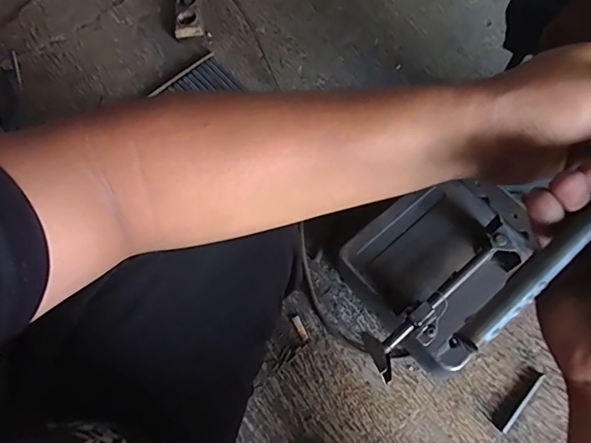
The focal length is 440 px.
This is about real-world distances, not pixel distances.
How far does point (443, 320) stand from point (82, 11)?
0.977 metres

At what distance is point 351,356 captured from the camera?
706mm

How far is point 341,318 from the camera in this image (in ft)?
2.393

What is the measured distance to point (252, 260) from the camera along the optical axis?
347 mm

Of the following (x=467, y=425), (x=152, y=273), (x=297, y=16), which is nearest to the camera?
(x=152, y=273)

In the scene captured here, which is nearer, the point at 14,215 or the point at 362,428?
the point at 14,215

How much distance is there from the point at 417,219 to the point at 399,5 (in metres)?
0.551

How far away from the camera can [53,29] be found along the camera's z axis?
0.963 m

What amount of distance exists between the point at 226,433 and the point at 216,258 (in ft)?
0.655

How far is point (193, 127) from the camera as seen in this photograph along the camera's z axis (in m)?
0.249

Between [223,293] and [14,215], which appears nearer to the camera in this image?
[14,215]

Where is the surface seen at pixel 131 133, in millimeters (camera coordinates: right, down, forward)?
(-93, -50, 249)

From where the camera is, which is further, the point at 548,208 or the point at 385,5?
the point at 385,5

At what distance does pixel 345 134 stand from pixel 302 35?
2.625 feet

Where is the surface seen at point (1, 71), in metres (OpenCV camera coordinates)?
(-0.653, -0.332, 0.982)

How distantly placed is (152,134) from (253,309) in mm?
170

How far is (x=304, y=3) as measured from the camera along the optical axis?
95.9cm

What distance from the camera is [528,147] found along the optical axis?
237mm

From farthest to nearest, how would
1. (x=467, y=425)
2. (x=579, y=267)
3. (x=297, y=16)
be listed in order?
(x=297, y=16) → (x=467, y=425) → (x=579, y=267)

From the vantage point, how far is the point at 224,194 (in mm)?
250

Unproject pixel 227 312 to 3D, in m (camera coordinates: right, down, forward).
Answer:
(-0.054, 0.072, 0.346)

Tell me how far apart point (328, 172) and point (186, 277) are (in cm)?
14.4

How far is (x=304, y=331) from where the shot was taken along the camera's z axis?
0.723m
